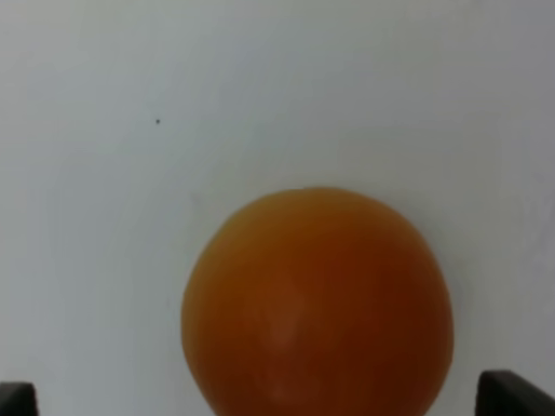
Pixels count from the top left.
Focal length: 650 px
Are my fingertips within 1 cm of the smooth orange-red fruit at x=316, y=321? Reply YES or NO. NO
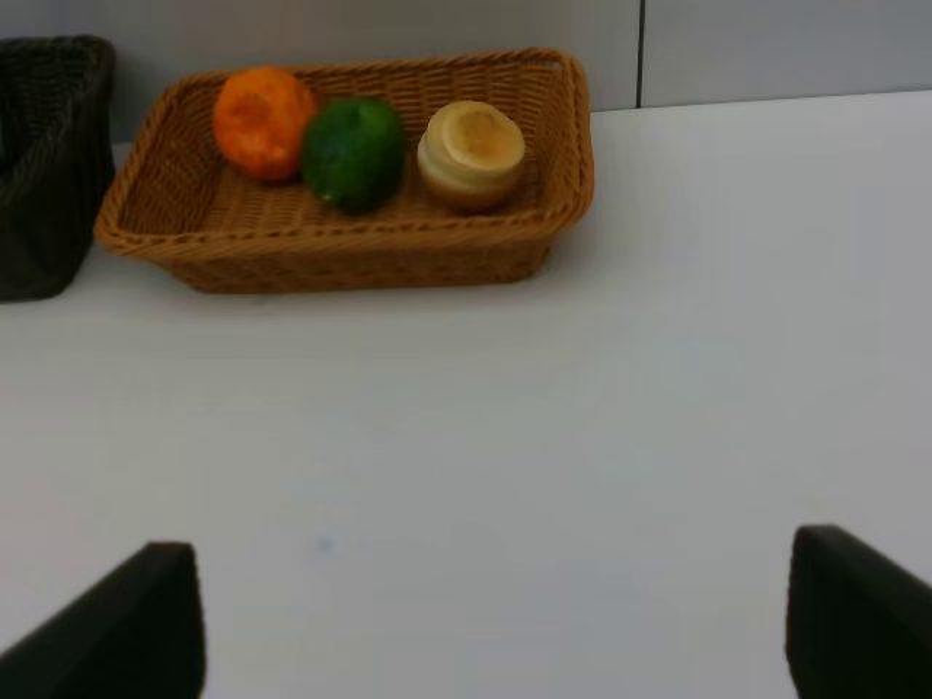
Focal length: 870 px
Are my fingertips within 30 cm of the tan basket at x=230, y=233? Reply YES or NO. NO
